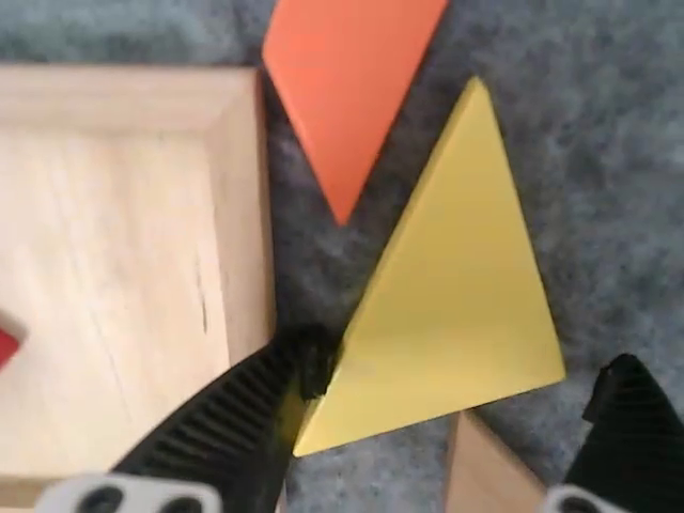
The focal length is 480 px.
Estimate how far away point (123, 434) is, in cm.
13.3
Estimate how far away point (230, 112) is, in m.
0.090
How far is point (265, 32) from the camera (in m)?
0.091
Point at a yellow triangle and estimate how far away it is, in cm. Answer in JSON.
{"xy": [449, 310], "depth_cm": 10.7}
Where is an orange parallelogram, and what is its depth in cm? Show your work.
Position in the image: (342, 75)
Endpoints: (261, 52), (397, 114)
Span in pixels = √((397 − 261)² + (114 − 52)²) = 149 px
Actual span ≈ 2.7 cm
Depth = focal length × actual span / span in pixels = 480 × 2.7 / 149 = 8.7 cm
